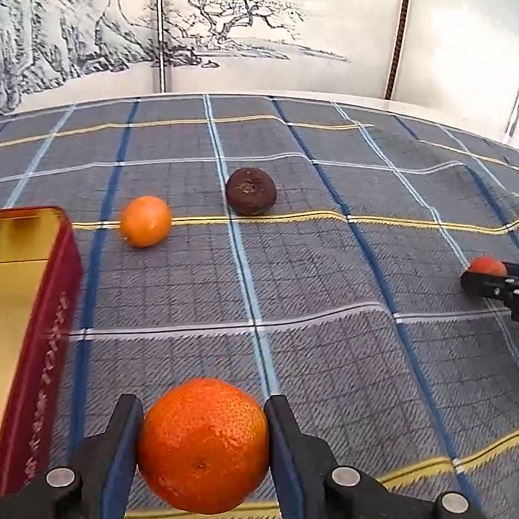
Vertical direction in the photo, the tomato near (487, 265) to the red toffee tin near (34, 357): down.
In this photo, the way the cloth near (329, 322) must go, left or right, to reach the tomato near (487, 265) is right.
In this shot, the vertical image direction of the orange mandarin near (204, 444) with respect to the cloth near (329, 322) is down.
